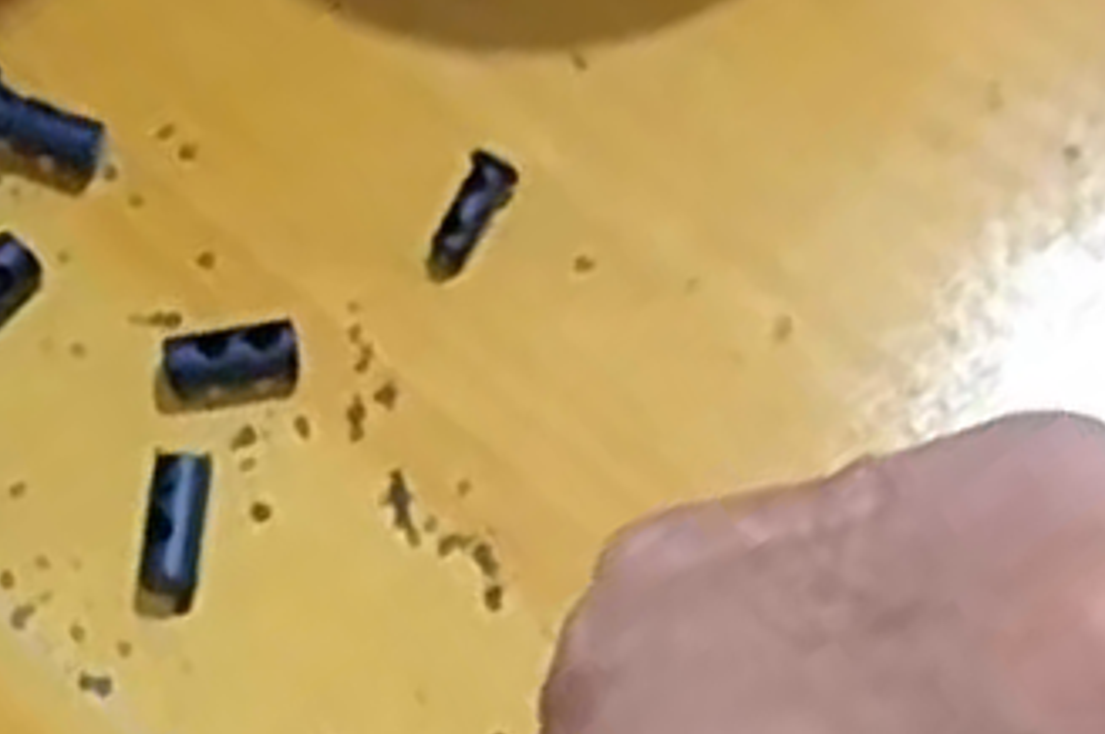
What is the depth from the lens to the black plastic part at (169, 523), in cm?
31.2
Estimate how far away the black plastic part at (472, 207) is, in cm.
32.2
